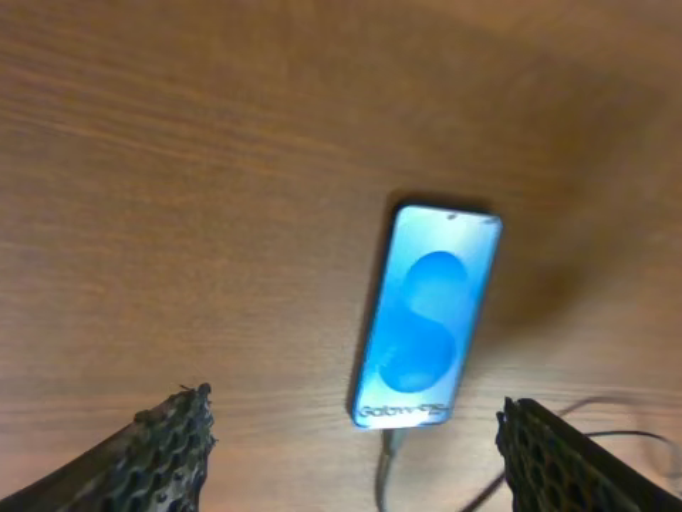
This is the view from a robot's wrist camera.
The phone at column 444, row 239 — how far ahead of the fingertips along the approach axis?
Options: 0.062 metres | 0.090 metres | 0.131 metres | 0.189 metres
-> 0.189 metres
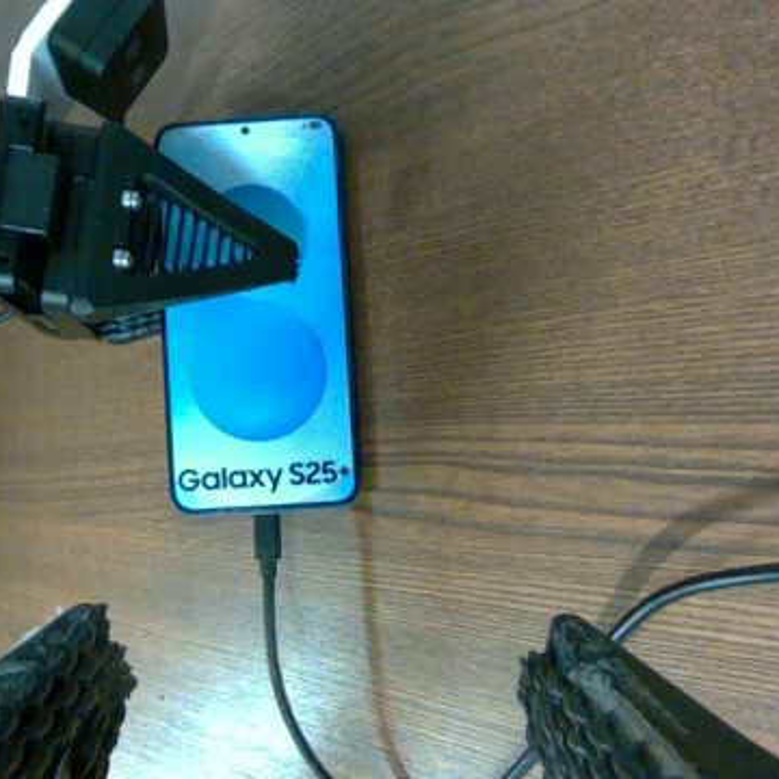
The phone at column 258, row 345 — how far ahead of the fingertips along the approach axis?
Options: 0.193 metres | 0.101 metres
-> 0.193 metres
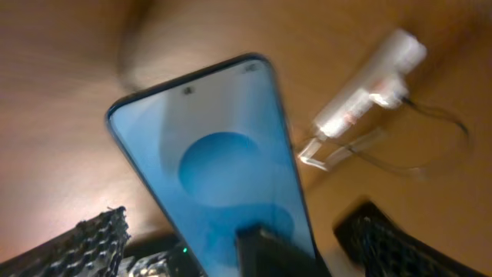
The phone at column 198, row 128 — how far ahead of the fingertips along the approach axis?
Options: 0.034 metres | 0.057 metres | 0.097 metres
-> 0.034 metres
